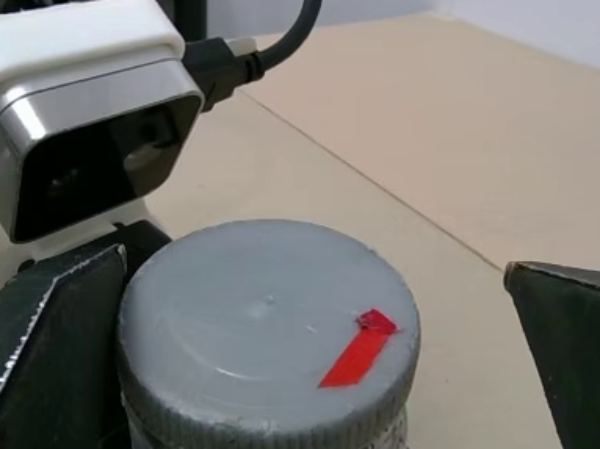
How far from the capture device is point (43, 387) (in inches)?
2.60

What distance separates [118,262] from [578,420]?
0.231ft

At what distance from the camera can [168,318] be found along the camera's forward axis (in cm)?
9.8

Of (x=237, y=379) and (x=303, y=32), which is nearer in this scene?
(x=237, y=379)

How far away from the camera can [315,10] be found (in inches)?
6.98

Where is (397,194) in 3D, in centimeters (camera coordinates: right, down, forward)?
(7.1, -2.3, 45.8)

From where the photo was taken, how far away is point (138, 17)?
12.6 cm

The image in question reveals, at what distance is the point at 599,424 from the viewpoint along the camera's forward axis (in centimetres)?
7.9

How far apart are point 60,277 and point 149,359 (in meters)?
0.02

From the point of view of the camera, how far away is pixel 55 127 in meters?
0.11

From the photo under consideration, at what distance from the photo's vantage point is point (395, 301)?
0.10 meters

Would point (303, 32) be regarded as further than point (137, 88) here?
Yes

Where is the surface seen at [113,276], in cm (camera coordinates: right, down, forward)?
(-2.8, 0.8, 9.4)

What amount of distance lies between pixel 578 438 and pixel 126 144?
0.320 ft

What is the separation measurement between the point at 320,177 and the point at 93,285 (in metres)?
0.40

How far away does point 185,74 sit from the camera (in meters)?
0.13

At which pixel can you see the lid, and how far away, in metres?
(267, 363), 0.091 metres
